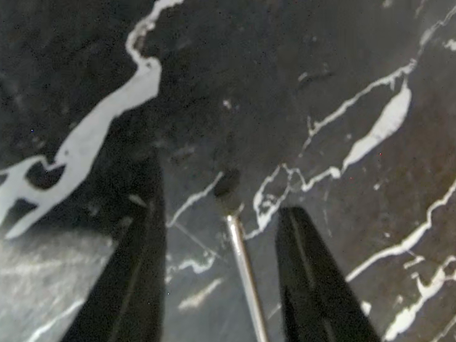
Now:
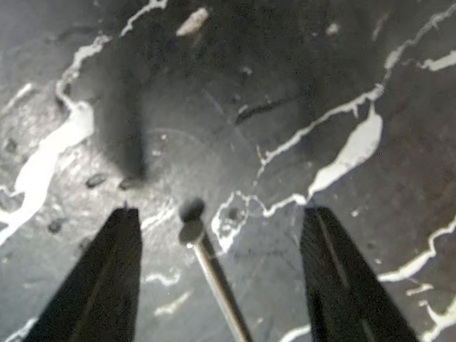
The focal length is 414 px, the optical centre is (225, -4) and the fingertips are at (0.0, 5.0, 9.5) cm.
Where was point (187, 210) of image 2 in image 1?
[233, 185]
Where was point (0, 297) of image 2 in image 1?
[1, 304]
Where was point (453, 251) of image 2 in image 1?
[443, 222]
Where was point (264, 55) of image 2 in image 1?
[329, 22]
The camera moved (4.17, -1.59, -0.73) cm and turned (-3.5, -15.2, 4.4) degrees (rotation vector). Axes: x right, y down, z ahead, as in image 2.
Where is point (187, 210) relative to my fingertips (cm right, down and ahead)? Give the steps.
In image 1: (233, 185)
Lens distortion: small
With the camera's turn undone = (233, 185) rotated by (3.5, 15.2, -4.4) degrees = (358, 157)
Shift in x = 358 - 187 = 171 px
Pixels from centre = 358 - 225 = 133 px
Depth = (focal length × move right - pixels from centre × move ahead) / shift = (414 × 4.17 - 133 × (-0.73)) / 171 = (1726.38 - (-97.09)) / 171 = 1823.47 / 171 = 10.7 cm
Right of the camera ≈ -1.0 cm
Down from the camera ≈ 5.2 cm
From the fingertips = (right, down, depth) - fingertips = (-1.0, 5.2, 10.7) - (0.0, 5.0, 9.5) = (-1.0, 0.2, 1.2) cm
Between the fingers? maybe
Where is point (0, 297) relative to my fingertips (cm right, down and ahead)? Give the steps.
In image 1: (1, 304)
Lens distortion: small
With the camera's turn undone = (1, 304) rotated by (3.5, 15.2, -4.4) degrees = (153, 252)
Shift in x = 153 - 0 = 153 px
Pixels from centre = 153 - 225 = -72 px
Depth = (focal length × move right - pixels from centre × move ahead) / shift = (414 × 4.17 - (-72) × (-0.73)) / 153 = (1726.38 - 52.56) / 153 = 1673.82 / 153 = 10.9 cm
Right of the camera ≈ -5.9 cm
Down from the camera ≈ 7.4 cm
From the fingertips = (right, down, depth) - fingertips = (-5.9, 7.4, 10.9) - (0.0, 5.0, 9.5) = (-5.9, 2.4, 1.4) cm
Between the fingers? no
